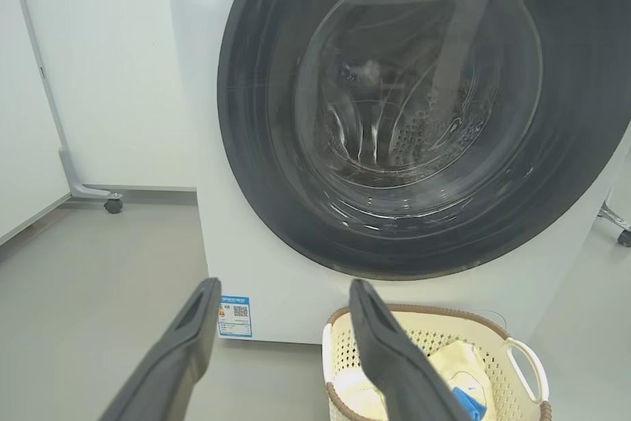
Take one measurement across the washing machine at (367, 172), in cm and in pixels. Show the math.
Actual size ≈ 56.8 cm
Edge pixels: (197, 172), (615, 172)
Size in the image = 615 − 197 = 418 px
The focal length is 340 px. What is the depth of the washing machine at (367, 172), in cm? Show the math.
Distance from the camera = focal length × actual size / size in the image = 340 × 56.8 / 418 = 46.2 cm
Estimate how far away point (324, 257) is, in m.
0.502
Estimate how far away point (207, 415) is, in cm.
56.2
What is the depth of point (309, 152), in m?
0.476
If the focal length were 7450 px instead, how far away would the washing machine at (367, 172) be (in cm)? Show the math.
Distance from the camera = focal length × actual size / size in the image = 7450 × 56.8 / 418 = 1012.3 cm
